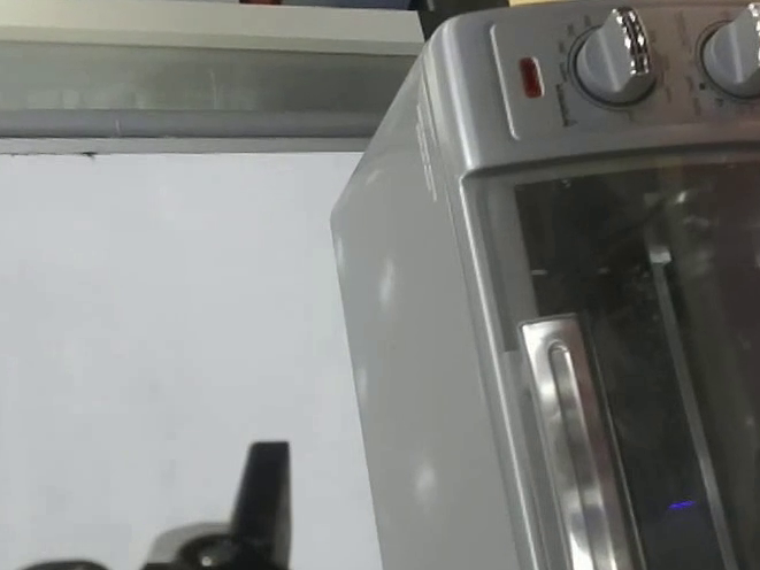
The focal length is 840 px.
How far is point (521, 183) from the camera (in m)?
0.334
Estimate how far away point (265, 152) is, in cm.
88.3
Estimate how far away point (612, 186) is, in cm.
35.2
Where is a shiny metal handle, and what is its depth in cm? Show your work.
Pixel: (569, 421)
Endpoints: (553, 495), (617, 482)
Span in pixels = √((617 − 553)² + (495 − 482)²) = 65 px
Actual span ≈ 2.6 cm
Distance from the camera = focal length × actual span / span in pixels = 840 × 2.6 / 65 = 33.6 cm
